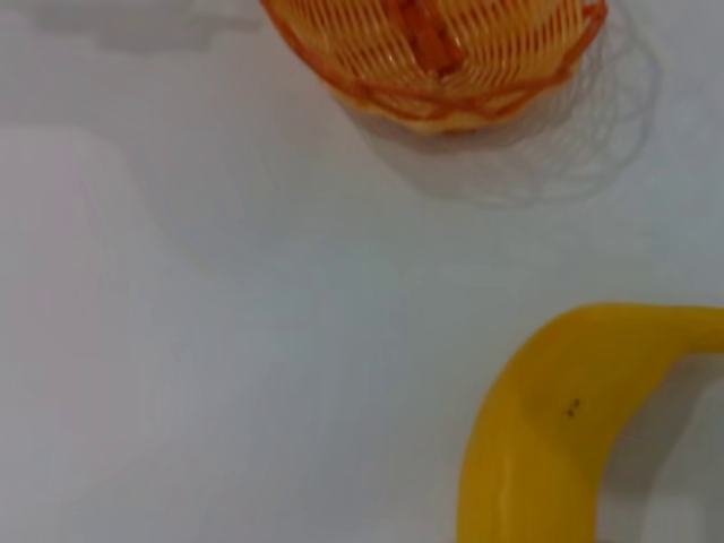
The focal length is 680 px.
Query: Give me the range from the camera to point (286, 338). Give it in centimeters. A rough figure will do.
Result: Around 24 cm.
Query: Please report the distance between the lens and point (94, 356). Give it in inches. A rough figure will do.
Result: Around 10 in.
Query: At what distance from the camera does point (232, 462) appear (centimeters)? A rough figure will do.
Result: Around 22 cm.
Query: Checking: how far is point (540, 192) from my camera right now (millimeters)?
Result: Around 248 mm.
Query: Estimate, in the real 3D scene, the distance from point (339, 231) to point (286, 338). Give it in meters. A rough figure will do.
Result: Around 0.05 m.
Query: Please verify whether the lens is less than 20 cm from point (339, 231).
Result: No.
